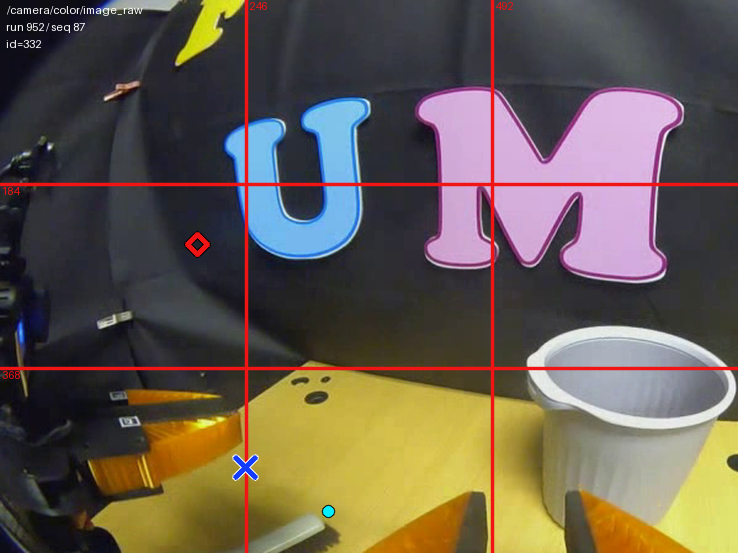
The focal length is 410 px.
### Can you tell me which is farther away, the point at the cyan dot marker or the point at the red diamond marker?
the point at the red diamond marker

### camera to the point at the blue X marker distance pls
22 inches

